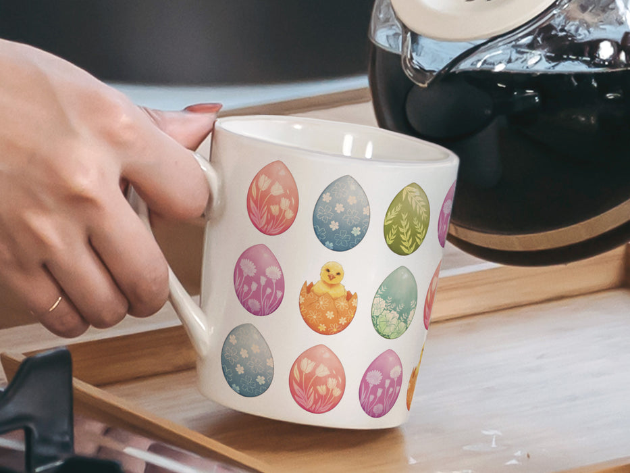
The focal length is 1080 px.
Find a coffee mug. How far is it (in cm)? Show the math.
Location: (318, 269)
Endpoints: (296, 421), (337, 123)
Size in pixels = sqrt((337 - 296)^2 + (421 - 123)^2) = 301 px
Physical size ≈ 9.9 cm
Distance from the camera = focal length * physical size / size in pixels = 1080 * 9.9 / 301 = 35.5 cm
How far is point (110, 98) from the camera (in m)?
0.34
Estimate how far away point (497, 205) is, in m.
0.40
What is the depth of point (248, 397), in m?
0.36
